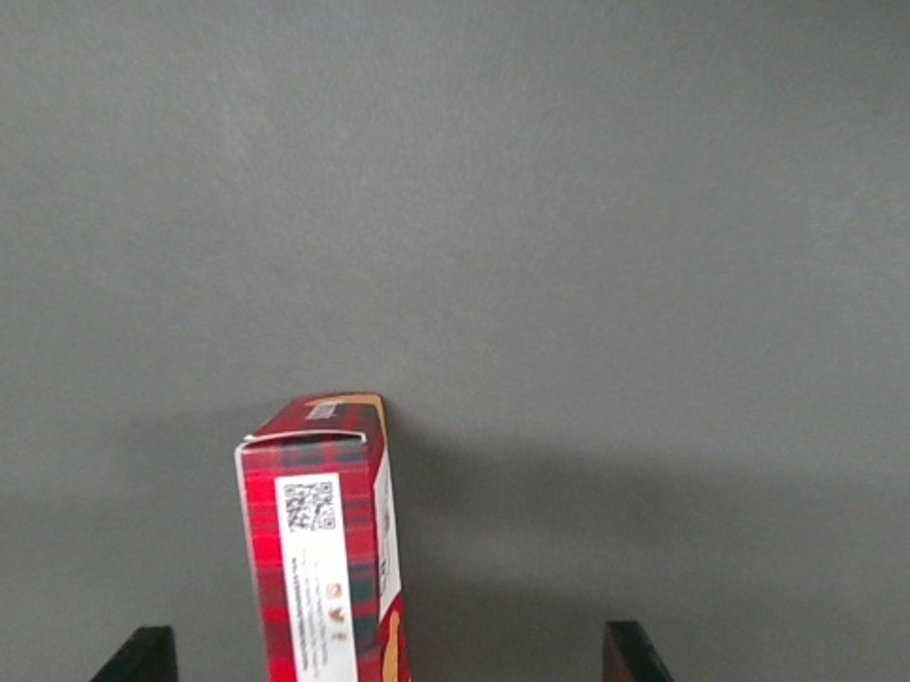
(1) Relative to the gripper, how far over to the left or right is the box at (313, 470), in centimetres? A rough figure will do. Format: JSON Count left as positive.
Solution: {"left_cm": 3}
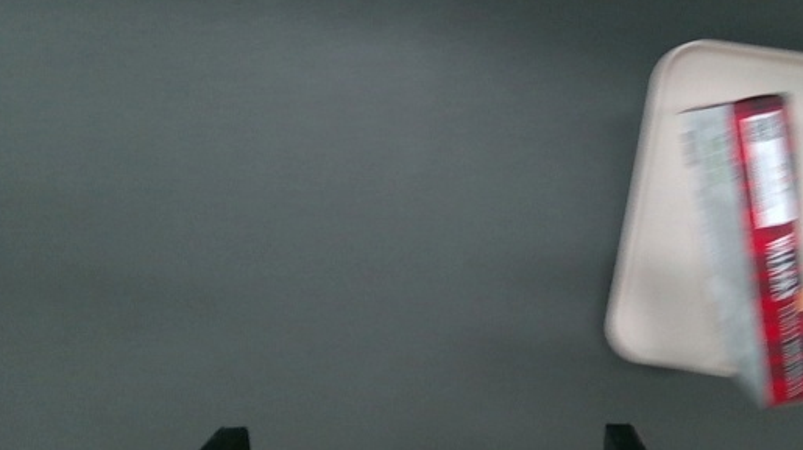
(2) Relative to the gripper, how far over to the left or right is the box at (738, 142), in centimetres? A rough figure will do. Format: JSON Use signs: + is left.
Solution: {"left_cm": -19}
